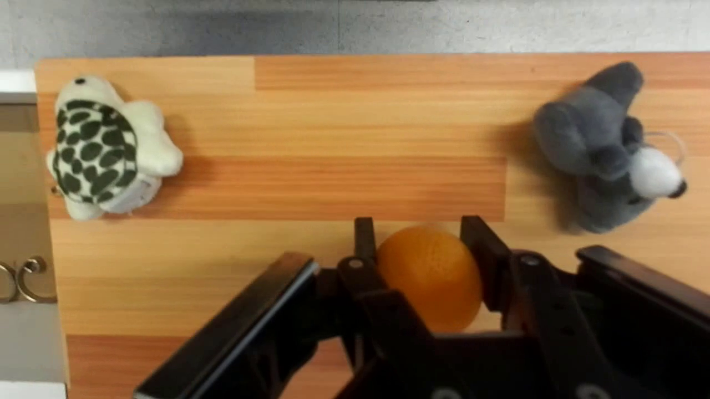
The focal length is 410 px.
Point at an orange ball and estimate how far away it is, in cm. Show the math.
Position in the image: (432, 276)
Opposite edges: (396, 231), (475, 316)
Span in the image = √((475 − 396)² + (316 − 231)²) = 116 px
True span ≈ 4.2 cm
Distance from the camera = focal length × true span ÷ span in the image = 410 × 4.2 ÷ 116 = 14.8 cm
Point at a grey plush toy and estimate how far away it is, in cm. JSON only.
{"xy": [587, 132], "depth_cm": 15.0}
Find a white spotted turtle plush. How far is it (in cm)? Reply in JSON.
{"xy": [97, 149], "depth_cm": 16.9}
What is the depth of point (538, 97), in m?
0.188
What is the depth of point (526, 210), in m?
0.195
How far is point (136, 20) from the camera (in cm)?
77.7
